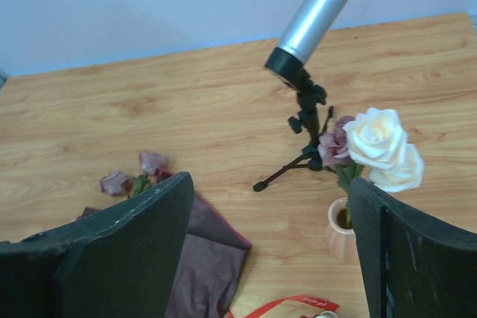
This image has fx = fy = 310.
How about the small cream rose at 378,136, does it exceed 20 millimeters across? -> yes
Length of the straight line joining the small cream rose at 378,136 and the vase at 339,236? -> 151 millimeters
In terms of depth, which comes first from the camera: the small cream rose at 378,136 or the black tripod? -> the small cream rose
